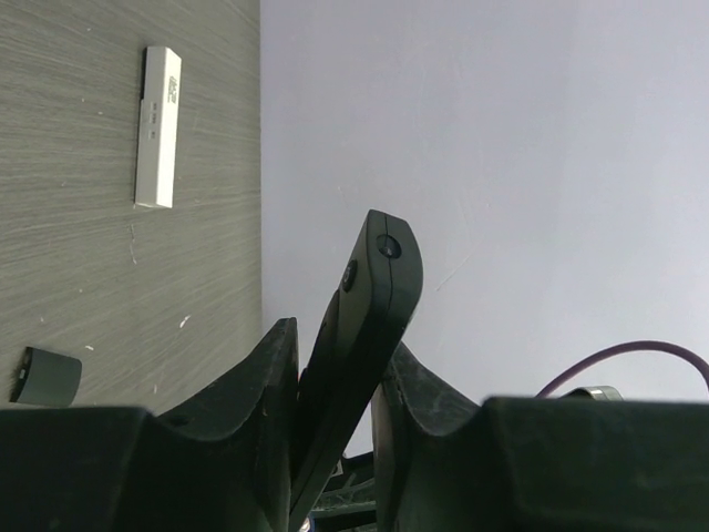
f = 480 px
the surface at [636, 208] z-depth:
0.785 meters
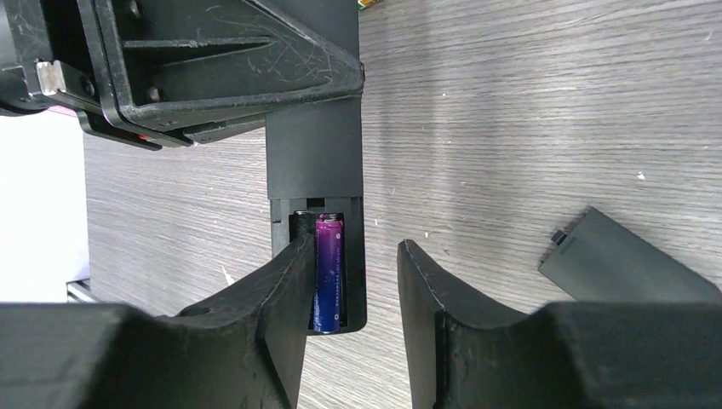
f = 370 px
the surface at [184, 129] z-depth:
0.154 meters
